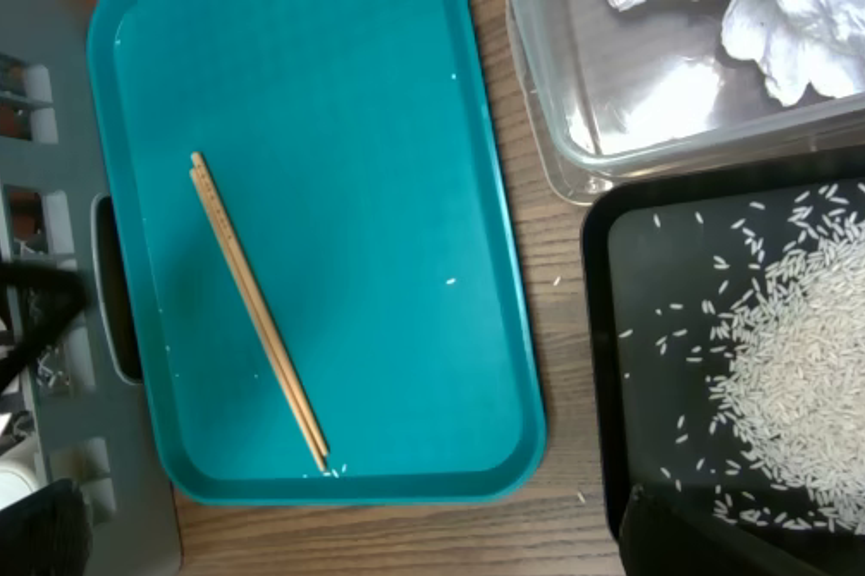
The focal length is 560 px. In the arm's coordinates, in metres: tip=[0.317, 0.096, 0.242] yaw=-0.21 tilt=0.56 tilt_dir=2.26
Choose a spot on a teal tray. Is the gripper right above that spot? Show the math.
Teal tray: at (320, 91)
Going straight down, the gripper lands at: (545, 336)
Error right in the image ≈ -0.147 m
Error up in the image ≈ 0.151 m
Image right, in the arm's axes = (cos(yaw), sin(yaw)) = (cos(-0.21), sin(-0.21)) = (0.978, -0.208)
Image up, in the arm's axes = (-sin(yaw), cos(yaw)) = (0.208, 0.978)
Move = error right × image right + error up × image up = -0.147 × (0.978, -0.208) + 0.151 × (0.208, 0.978) = (-0.112, 0.178) m
New position = tip + move = (0.317, 0.096) + (-0.112, 0.178) = (0.205, 0.274) m
Distance to move = √((-0.112)² + 0.178²) = 0.210 m
Lined up (within 0.02 m)? 0.210 ≥ 0.02, so no
